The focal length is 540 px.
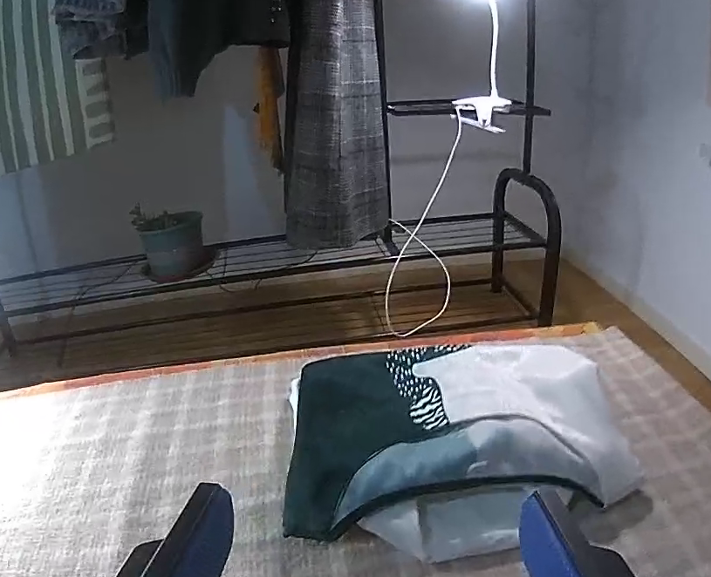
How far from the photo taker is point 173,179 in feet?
4.735

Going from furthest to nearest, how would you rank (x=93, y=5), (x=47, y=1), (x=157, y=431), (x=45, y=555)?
(x=47, y=1) → (x=93, y=5) → (x=157, y=431) → (x=45, y=555)

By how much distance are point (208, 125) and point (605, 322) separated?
1.195 metres

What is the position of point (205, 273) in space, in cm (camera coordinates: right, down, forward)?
(-32.6, -3.7, 114.5)

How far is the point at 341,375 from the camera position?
19.07 inches

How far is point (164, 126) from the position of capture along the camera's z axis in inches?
54.37

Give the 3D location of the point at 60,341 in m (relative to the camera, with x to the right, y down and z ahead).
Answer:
(-0.816, 0.126, 1.326)

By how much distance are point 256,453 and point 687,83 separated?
1.186m

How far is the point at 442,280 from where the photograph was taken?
60.67 inches

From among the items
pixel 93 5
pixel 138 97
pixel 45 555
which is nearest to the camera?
pixel 45 555

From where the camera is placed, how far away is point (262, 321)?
4.497 ft

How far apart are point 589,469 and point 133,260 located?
1.164 meters

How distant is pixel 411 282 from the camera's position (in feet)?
5.067

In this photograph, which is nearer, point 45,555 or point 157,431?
point 45,555

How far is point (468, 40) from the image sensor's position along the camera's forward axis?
138.9 centimetres

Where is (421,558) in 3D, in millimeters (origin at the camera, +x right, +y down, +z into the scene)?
(47, 190, 344)

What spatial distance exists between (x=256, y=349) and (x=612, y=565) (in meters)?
1.203

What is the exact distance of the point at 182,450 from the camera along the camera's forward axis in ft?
1.549

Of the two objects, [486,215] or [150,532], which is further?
[486,215]

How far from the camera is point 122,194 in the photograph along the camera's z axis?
4.707ft

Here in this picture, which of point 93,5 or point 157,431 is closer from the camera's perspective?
point 157,431

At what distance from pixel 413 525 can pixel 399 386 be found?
0.491ft

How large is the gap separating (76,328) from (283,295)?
23.88 inches
